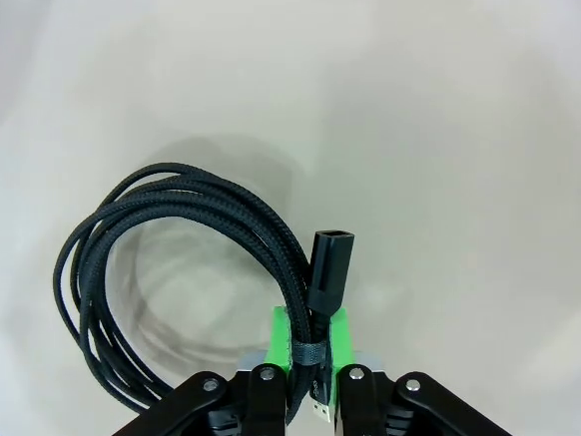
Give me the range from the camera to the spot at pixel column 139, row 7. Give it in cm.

about 15.5 centimeters

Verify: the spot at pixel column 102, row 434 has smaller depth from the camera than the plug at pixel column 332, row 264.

no

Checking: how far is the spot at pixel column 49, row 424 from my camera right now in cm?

about 23.5 centimeters

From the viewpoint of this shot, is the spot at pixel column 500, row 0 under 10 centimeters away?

no

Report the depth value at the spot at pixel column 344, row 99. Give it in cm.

about 16.1 centimeters

